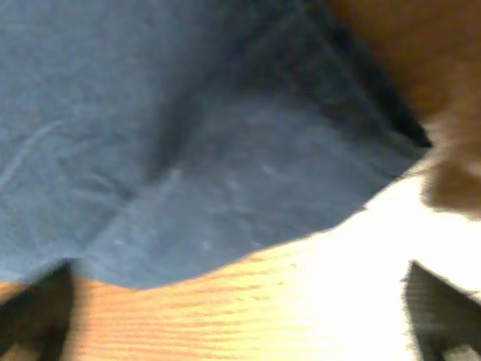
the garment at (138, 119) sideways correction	4.0 cm left
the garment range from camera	15.2 cm
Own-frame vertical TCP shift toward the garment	up
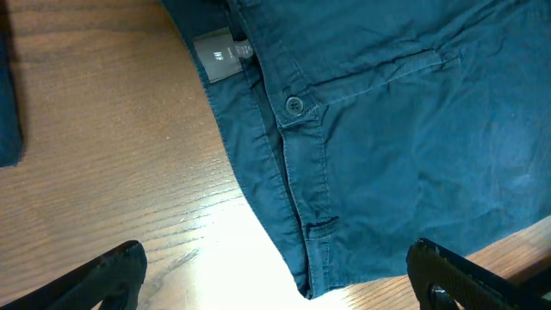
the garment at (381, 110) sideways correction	9.9 cm right
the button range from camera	23.9 cm
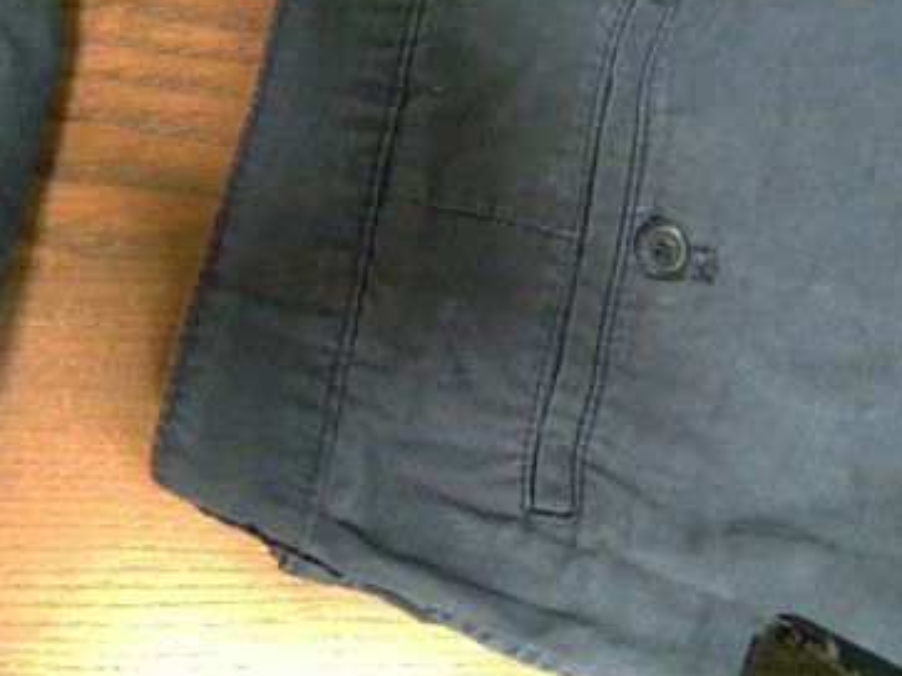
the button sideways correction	7.6 cm right
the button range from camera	20.6 cm
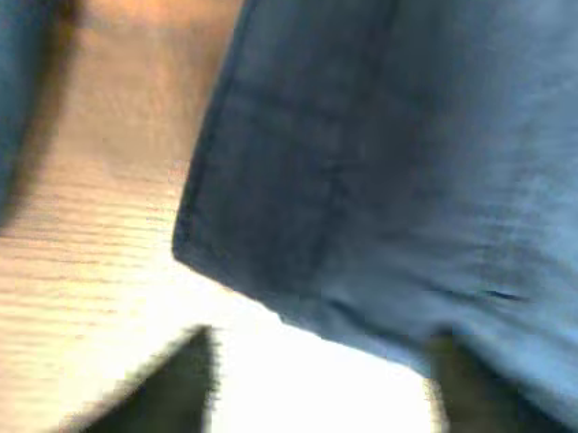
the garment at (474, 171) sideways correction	4.5 cm right
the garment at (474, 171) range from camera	13.2 cm
